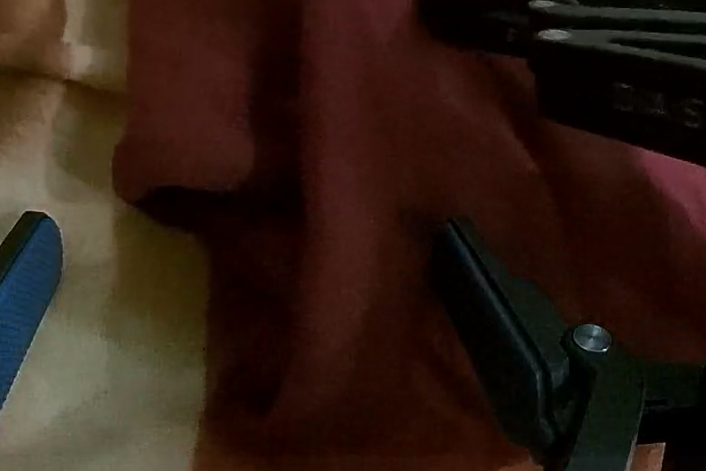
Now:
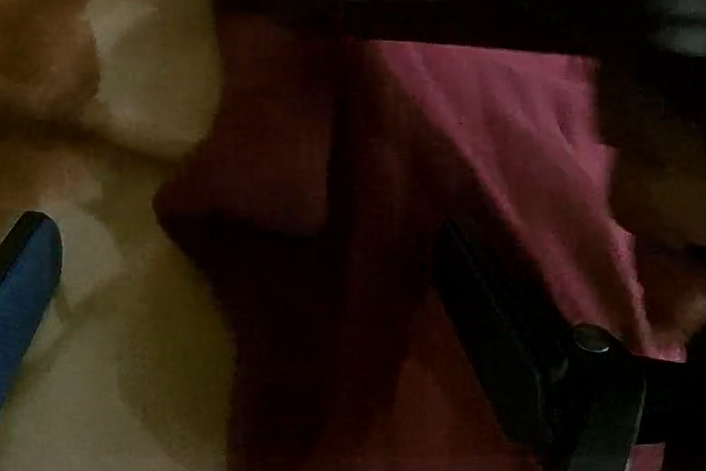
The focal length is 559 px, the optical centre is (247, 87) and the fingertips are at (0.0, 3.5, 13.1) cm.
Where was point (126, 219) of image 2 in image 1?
[93, 154]
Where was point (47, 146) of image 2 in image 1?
[13, 88]
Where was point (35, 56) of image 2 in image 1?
[3, 10]
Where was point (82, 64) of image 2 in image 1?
[48, 11]
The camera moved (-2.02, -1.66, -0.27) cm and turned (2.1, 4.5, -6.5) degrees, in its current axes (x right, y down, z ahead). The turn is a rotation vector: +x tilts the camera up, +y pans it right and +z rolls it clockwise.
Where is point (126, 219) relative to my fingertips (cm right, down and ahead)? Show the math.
In image 1: (93, 154)
Lens distortion: small
With the camera's turn undone = (93, 154) rotated by (-2.1, -4.5, 6.5) degrees = (36, 156)
Parallax in x = 36 − 126 = -90 px
Pixels from centre = 36 − 247 = -211 px
Depth = (focal length × move right − pixels from centre × move ahead) / parallax = (559 × (-2.02) − (-211) × (-0.27)) / (-90) = (-1129.18 − 56.97) / (-90) = -1186.15 / (-90) = 13.2 cm
Right of the camera ≈ -3.0 cm
Down from the camera ≈ 3.2 cm
Offset = (right, down, depth) − fingertips = (-3.0, 3.2, 13.2) − (0.0, 3.5, 13.1) = (-3.0, -0.3, 0.1) cm
Between the fingers? maybe
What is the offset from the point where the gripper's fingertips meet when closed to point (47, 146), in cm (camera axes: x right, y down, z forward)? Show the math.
In image 1: (13, 88)
Lens distortion: significant, but it mostly cancels in the depth
With the camera's turn undone = (13, 88) rotated by (-2.1, -4.5, 6.5) degrees = (-40, 79)
Parallax in x = -40 − 47 = -87 px
Pixels from centre = -40 − 247 = -287 px
Depth = (focal length × move right − pixels from centre × move ahead) / parallax = (559 × (-2.02) − (-287) × (-0.27)) / (-87) = (-1129.18 − 77.49) / (-87) = -1206.67 / (-87) = 13.9 cm
Right of the camera ≈ -5.2 cm
Down from the camera ≈ 1.5 cm
Offset = (right, down, depth) − fingertips = (-5.2, 1.5, 13.9) − (0.0, 3.5, 13.1) = (-5.2, -2.0, 0.8) cm
Between the fingers? no
